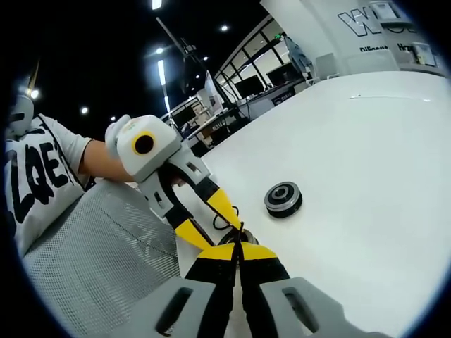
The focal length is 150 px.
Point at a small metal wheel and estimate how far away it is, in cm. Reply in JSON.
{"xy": [284, 197], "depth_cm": 15.2}
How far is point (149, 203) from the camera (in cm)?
15.7
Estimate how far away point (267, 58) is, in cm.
286.8
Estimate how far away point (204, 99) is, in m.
4.467
